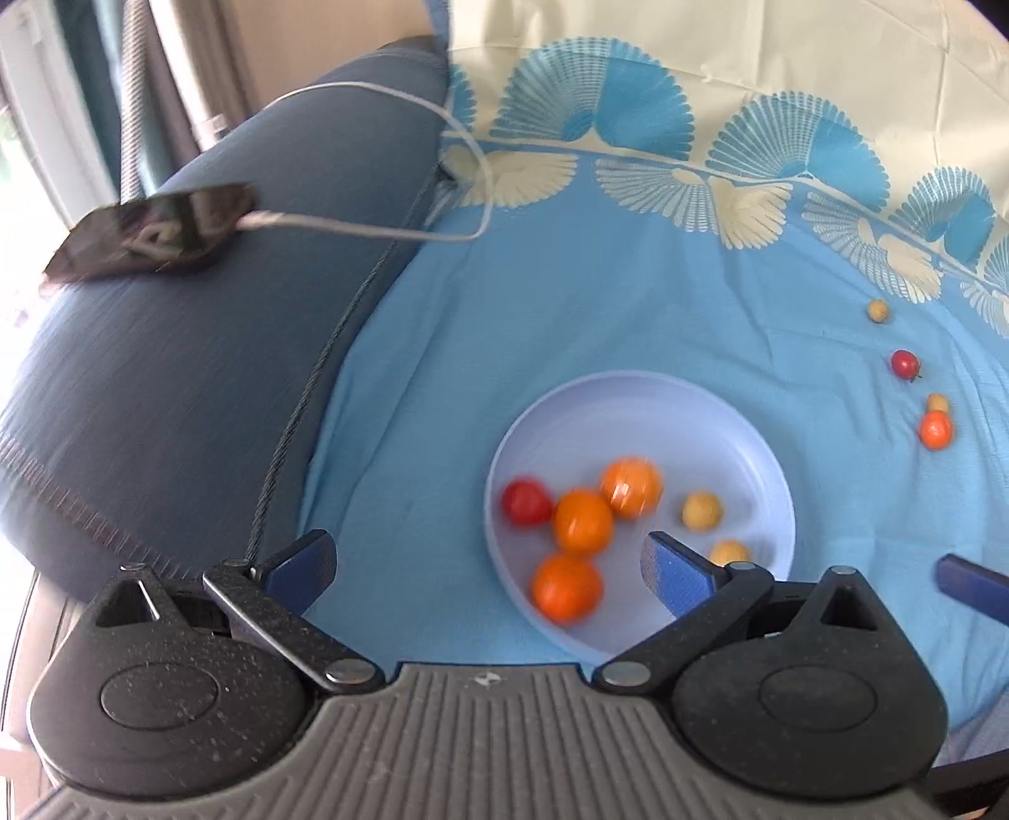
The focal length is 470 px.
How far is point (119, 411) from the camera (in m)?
0.17
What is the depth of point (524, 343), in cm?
36.8
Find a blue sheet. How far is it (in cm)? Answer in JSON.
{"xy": [576, 283], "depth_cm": 40.7}
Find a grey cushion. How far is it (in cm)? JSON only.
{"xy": [152, 405], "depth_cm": 18.3}
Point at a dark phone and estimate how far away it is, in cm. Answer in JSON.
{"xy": [173, 231], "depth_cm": 20.8}
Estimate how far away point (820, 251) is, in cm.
43.5
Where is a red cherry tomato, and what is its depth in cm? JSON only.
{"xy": [527, 505], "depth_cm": 26.7}
